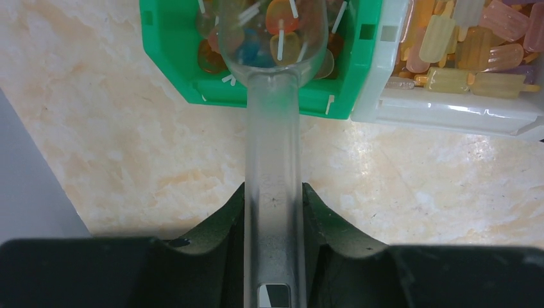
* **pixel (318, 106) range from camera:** 0.191 metres.
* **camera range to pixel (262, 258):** 0.108 metres.
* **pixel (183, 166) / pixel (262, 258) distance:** 0.185 metres.
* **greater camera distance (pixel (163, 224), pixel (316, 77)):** Pixel (163, 224).
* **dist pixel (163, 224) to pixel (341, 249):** 0.280 metres.
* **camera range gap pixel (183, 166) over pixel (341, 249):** 0.203 metres.
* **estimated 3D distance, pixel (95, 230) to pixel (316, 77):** 0.312 metres.
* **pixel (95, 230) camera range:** 0.324 metres.
